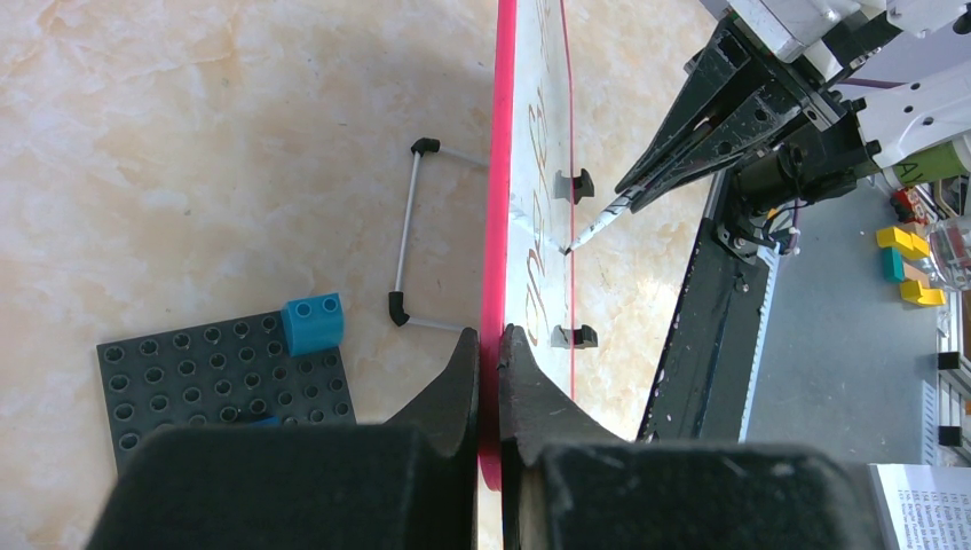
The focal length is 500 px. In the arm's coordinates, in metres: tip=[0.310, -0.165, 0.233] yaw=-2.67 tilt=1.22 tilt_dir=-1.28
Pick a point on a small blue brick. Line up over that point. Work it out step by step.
Small blue brick: at (312, 315)
Going straight down, the gripper lands at: (352, 391)
Offset right in the image ≈ -0.036 m
Offset up in the image ≈ 0.041 m
Image right, in the arm's axes = (cos(yaw), sin(yaw)) = (cos(-2.67), sin(-2.67)) = (-0.891, -0.454)
Image up, in the arm's axes = (-sin(yaw), cos(yaw)) = (0.454, -0.891)
Move = offset right × image right + offset up × image up = -0.036 × (-0.891, -0.454) + 0.041 × (0.454, -0.891) = (0.051, -0.020) m
Target = tip + move = (0.310, -0.165) + (0.051, -0.020) = (0.361, -0.185) m
Length of the move = √(0.051² + (-0.020)²) = 0.055 m
Already lined up (within 0.02 m)? 0.055 ≥ 0.02, so no
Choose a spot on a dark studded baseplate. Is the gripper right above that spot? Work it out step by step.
Dark studded baseplate: at (213, 372)
Going straight down, the gripper lands at: (352, 391)
Offset right in the image ≈ -0.085 m
Offset up in the image ≈ 0.007 m
Image right, in the arm's axes = (cos(yaw), sin(yaw)) = (cos(-2.67), sin(-2.67)) = (-0.891, -0.454)
Image up, in the arm's axes = (-sin(yaw), cos(yaw)) = (0.454, -0.891)
Move = offset right × image right + offset up × image up = -0.085 × (-0.891, -0.454) + 0.007 × (0.454, -0.891) = (0.079, 0.032) m
Target = tip + move = (0.310, -0.165) + (0.079, 0.032) = (0.389, -0.133) m
Length of the move = √(0.079² + 0.032²) = 0.085 m
Lined up (within 0.02 m)? 0.085 ≥ 0.02, so no
